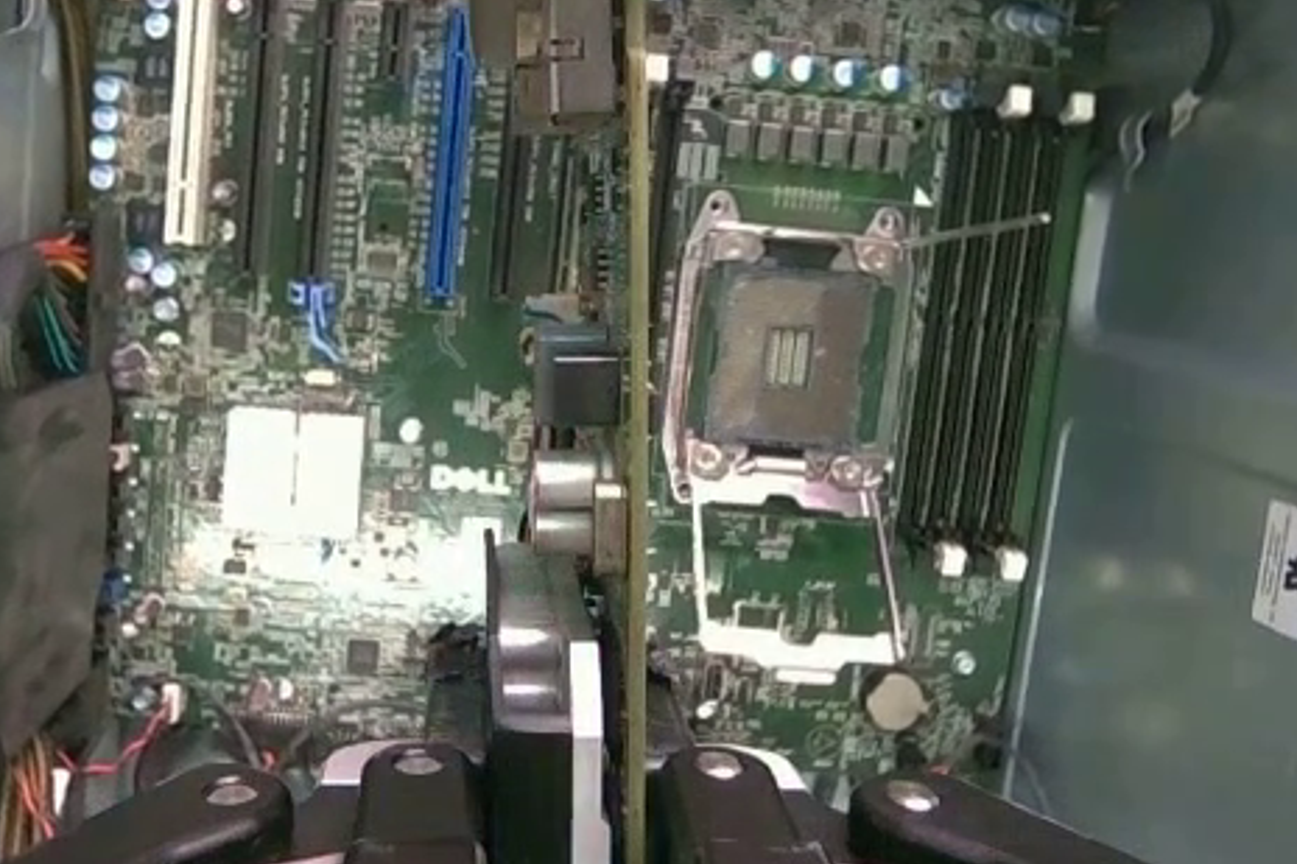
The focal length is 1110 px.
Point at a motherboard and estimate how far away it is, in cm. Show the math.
Location: (359, 241)
Edges: (127, 285), (1054, 326)
Apparent span = sqrt((1054 - 127)**2 + (326 - 285)**2) = 928 px
Physical span ~ 30.1 cm
Distance = focal length * physical span / apparent span = 1110 * 30.1 / 928 = 36.0 cm
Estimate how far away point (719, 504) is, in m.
0.35
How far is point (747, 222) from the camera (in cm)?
35.6
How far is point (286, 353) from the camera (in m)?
0.36
